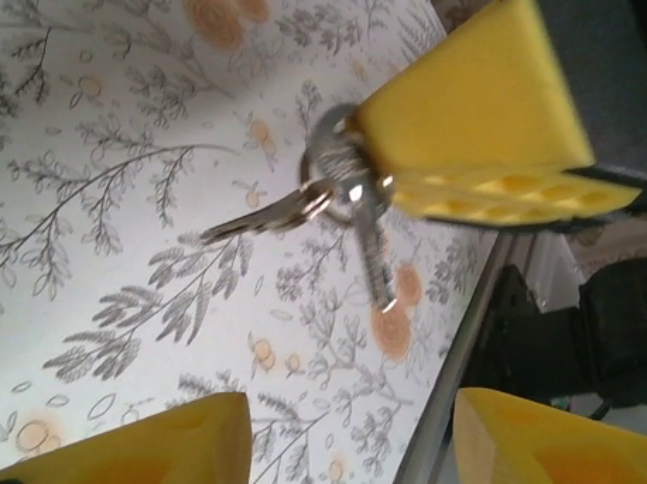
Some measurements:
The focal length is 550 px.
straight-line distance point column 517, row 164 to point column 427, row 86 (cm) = 2.1
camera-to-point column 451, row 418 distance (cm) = 35.8
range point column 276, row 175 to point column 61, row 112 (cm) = 11.4
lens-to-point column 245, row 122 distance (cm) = 28.6
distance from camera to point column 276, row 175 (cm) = 29.4
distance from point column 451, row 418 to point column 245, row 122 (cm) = 22.7
